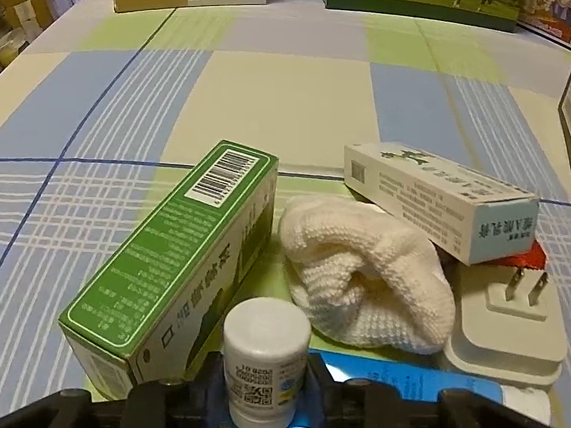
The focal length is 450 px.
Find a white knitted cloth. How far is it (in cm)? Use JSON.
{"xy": [362, 280], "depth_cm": 18.0}
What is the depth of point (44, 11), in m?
0.805
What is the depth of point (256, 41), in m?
0.402
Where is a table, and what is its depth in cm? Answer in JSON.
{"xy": [37, 207], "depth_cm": 24.8}
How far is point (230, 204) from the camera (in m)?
0.175
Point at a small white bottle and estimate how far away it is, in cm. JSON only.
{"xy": [265, 363], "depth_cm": 12.4}
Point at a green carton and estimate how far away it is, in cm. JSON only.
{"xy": [170, 267], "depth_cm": 15.1}
